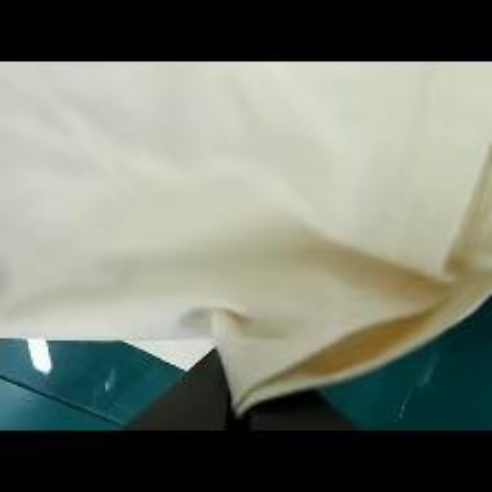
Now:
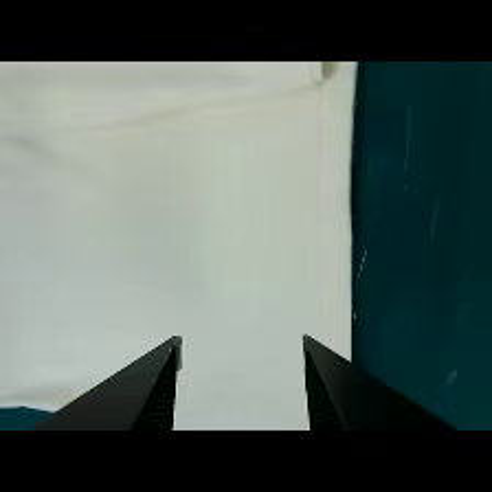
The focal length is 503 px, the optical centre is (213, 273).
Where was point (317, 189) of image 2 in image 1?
out of view
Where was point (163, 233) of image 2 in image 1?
out of view
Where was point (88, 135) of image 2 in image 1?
out of view
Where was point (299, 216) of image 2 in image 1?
out of view
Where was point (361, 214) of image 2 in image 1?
out of view
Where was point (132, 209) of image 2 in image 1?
out of view
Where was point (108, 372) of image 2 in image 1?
[156, 224]
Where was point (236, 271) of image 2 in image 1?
out of view
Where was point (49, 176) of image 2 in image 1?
out of view
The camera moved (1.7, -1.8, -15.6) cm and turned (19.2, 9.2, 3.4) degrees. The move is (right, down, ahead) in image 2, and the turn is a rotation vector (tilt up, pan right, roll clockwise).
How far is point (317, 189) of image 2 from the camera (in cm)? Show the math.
Same point in image 1: out of view, so can't triangulate
Depth ~ 28.5 cm
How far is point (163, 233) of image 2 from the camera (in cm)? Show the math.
Same point in image 1: out of view, so can't triangulate
Depth ~ 31.8 cm
